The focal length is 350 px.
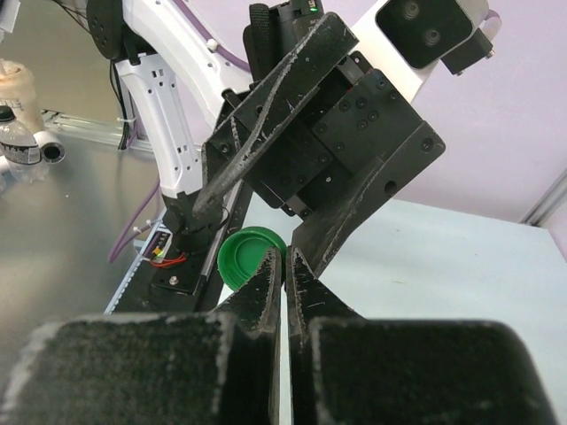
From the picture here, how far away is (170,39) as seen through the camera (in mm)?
356

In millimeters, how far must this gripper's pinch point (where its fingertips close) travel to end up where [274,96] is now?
76

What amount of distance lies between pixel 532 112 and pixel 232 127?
752 mm

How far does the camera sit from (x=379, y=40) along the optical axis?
204mm

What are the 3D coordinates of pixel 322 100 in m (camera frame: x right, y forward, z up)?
(0.021, 0.205, 0.068)

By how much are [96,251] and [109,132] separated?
0.39m

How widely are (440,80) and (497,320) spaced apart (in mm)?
468

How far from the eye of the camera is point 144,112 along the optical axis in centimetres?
46.1

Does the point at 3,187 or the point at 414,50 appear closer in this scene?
the point at 414,50

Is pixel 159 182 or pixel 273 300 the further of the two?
pixel 159 182

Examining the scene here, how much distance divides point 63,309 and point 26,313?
5.0 centimetres

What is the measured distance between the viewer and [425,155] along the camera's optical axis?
0.19 meters

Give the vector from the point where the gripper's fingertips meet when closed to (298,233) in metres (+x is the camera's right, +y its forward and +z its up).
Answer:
(0.008, 0.058, 0.006)

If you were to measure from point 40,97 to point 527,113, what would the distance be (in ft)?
3.98

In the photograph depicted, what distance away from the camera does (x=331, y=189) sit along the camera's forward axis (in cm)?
22.2

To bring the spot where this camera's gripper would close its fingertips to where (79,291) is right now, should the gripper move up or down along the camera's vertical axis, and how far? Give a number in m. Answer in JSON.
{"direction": "down", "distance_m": 0.107}

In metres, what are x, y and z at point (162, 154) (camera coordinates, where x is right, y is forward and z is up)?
(-0.177, 0.491, 0.086)

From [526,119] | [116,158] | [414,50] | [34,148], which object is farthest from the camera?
[116,158]

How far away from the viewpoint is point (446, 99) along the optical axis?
2.319ft

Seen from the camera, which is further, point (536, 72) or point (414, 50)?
point (536, 72)

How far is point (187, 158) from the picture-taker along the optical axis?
0.51 metres

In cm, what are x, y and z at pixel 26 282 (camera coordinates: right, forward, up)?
(-42.0, 55.0, -11.0)

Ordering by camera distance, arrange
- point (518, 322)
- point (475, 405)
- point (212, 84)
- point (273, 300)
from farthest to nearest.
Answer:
point (518, 322) → point (212, 84) → point (273, 300) → point (475, 405)

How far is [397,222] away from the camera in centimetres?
77.2

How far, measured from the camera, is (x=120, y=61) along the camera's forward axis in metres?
0.42

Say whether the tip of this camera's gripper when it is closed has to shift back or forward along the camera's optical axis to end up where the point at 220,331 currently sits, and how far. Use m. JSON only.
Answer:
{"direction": "back", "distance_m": 0.115}
